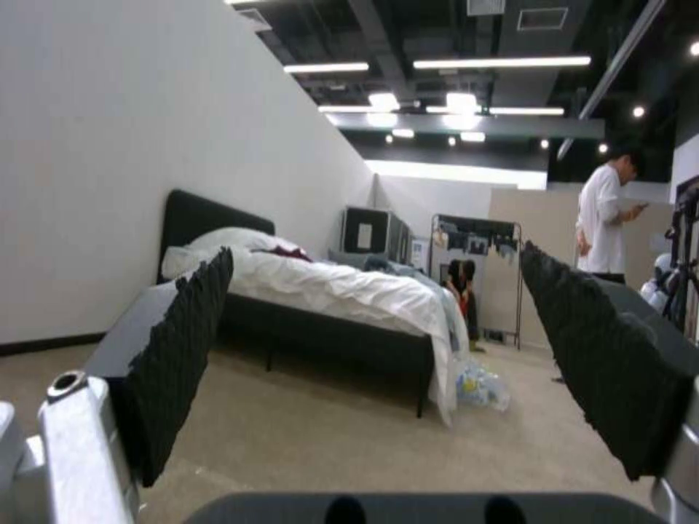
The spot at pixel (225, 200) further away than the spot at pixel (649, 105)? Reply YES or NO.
NO
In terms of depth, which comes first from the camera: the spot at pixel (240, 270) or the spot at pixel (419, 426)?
The spot at pixel (419, 426), by the look of it.
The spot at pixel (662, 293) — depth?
The camera is 9.3 ft from the spot at pixel (662, 293).
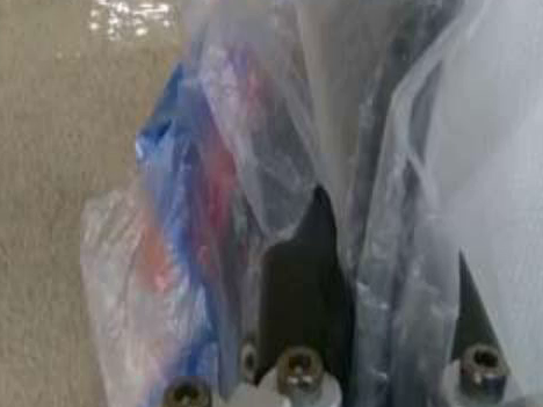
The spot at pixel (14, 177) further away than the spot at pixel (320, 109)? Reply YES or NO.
YES
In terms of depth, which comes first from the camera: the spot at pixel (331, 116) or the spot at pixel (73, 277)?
The spot at pixel (331, 116), by the look of it.
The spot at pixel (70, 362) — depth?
The camera is 1.4 ft from the spot at pixel (70, 362).
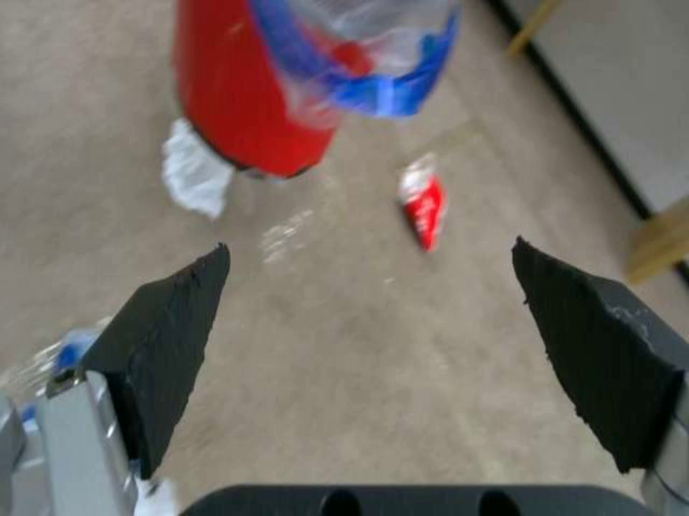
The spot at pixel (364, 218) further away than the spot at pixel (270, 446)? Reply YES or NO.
YES
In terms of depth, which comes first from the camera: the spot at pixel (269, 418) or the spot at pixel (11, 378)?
The spot at pixel (11, 378), by the look of it.
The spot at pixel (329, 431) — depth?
The camera is 1.5 ft from the spot at pixel (329, 431).
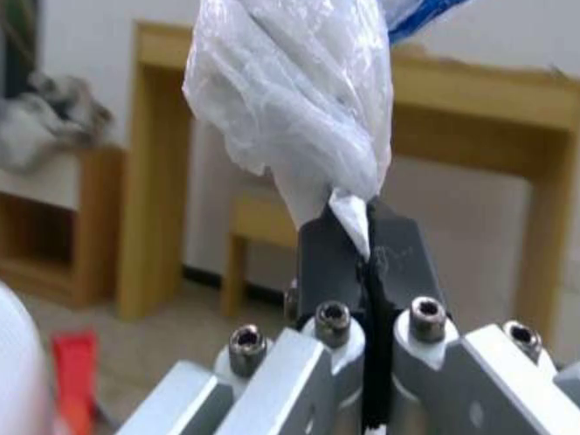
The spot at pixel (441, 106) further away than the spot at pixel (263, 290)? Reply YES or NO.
NO
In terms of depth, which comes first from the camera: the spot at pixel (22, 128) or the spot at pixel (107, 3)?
The spot at pixel (22, 128), by the look of it.
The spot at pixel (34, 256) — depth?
The camera is 5.6 ft from the spot at pixel (34, 256).
